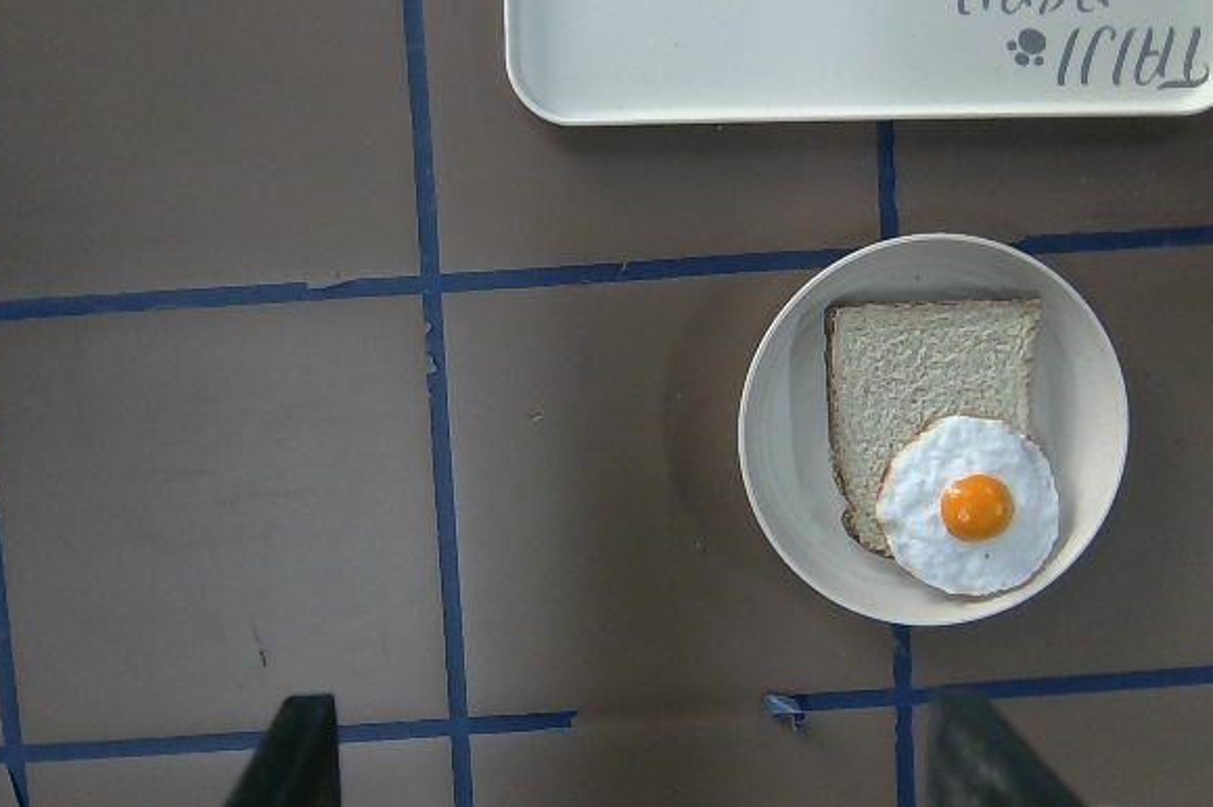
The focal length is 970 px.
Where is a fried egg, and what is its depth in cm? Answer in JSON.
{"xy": [969, 502], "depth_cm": 48.4}
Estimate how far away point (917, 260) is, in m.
0.495
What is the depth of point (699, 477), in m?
0.517
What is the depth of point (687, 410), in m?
0.514
